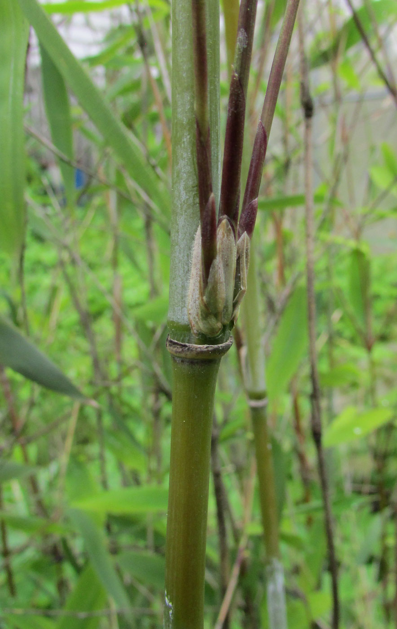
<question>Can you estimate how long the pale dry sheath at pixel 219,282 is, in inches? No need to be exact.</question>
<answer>Probably 1 inch.</answer>
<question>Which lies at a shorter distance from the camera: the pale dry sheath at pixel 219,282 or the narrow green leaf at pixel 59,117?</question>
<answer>Going with the pale dry sheath.</answer>
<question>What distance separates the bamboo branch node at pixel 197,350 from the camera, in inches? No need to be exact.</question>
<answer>6 inches from the camera.</answer>
